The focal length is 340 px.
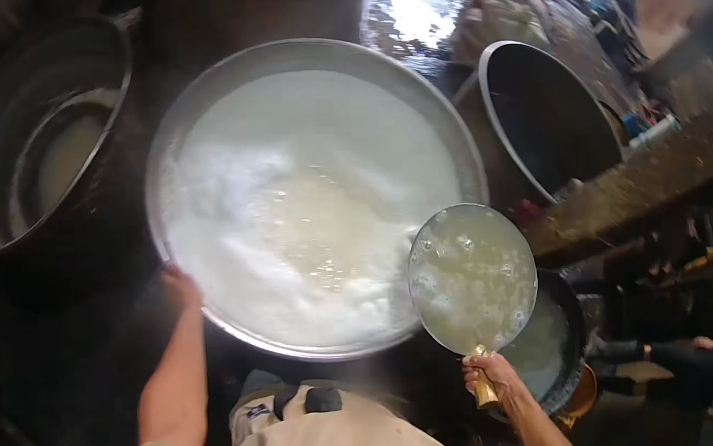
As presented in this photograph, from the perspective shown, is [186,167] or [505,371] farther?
[186,167]

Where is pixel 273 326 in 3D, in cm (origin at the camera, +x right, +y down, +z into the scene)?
(-17.6, 21.8, 66.6)

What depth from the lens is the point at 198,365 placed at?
1.250ft

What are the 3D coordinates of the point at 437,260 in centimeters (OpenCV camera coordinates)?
(14.6, 6.8, 59.2)

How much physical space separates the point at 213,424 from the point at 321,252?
0.861 meters

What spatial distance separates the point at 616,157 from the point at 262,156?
1.374 m

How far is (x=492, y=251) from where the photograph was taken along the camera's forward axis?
61.4cm

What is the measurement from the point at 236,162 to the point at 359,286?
41.1cm

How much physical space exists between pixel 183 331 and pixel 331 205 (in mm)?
464

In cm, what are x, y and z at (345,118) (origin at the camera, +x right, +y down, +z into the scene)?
(-2.9, -27.4, 84.6)

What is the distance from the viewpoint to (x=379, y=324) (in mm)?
710

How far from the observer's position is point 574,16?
8.908 feet

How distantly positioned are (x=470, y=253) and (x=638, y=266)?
2029mm

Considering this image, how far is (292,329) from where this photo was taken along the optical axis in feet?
2.207

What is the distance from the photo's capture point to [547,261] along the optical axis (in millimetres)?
819

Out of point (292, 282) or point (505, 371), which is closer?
point (505, 371)

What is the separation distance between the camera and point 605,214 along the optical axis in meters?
0.596

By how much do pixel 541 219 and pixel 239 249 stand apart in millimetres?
787

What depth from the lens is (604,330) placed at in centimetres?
201.4

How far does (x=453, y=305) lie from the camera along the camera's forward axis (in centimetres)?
57.2

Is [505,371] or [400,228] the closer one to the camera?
[505,371]
